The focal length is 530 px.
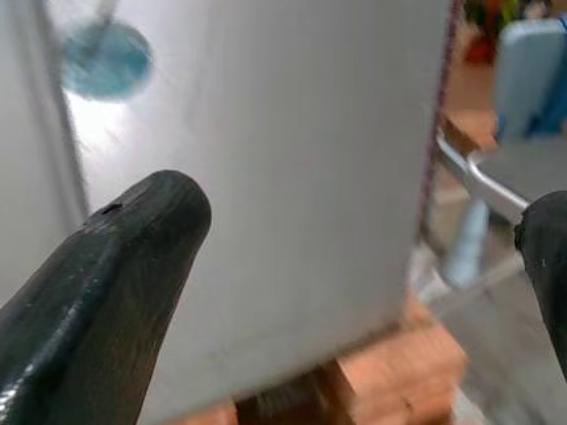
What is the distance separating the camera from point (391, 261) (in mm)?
797

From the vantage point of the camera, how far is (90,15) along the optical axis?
0.43 metres

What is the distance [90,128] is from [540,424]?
924 mm

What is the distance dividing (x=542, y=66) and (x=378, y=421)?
2.322ft

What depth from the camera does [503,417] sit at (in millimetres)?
972

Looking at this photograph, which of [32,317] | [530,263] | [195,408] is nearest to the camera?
[32,317]

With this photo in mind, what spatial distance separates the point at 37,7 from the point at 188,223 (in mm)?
417

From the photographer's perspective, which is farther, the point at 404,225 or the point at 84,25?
the point at 404,225

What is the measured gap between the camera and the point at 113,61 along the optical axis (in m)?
0.46

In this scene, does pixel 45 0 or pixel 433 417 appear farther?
pixel 433 417

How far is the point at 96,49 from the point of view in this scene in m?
0.45

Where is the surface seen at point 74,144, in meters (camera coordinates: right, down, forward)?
(-0.188, -0.062, 0.487)

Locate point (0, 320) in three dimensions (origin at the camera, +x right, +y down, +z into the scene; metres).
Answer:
(-0.033, 0.012, 0.064)

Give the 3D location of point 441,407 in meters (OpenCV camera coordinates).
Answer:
(0.264, 0.324, 0.892)

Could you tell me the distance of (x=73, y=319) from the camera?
0.06 metres

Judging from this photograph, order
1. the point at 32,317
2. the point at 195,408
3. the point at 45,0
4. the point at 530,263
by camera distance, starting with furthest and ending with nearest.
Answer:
the point at 195,408, the point at 45,0, the point at 530,263, the point at 32,317

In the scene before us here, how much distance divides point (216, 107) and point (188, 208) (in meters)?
0.44

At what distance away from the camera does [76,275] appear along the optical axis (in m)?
0.07

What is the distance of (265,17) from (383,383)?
1.912ft

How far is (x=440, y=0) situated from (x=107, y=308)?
614 mm

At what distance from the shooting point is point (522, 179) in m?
0.90

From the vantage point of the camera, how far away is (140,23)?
452 mm

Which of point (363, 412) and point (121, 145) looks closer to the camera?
point (121, 145)
